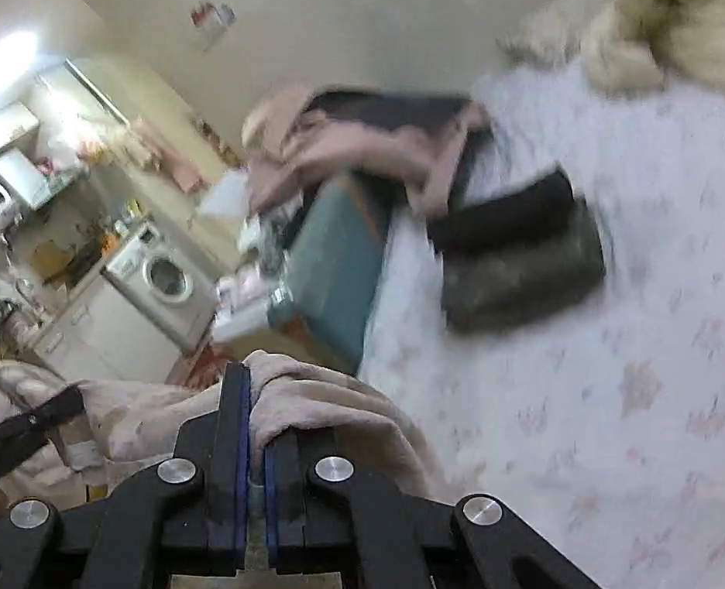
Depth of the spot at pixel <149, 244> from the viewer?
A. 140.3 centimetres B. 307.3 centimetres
B
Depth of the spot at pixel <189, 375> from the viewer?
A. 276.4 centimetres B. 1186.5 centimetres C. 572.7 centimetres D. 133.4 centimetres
A
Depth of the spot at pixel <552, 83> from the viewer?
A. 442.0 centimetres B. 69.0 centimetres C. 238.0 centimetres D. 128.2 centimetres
D
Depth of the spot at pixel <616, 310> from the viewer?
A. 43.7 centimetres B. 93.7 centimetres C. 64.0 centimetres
C
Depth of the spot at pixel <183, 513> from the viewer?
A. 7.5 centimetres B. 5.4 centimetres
A
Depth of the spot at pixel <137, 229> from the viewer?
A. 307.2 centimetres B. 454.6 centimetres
A
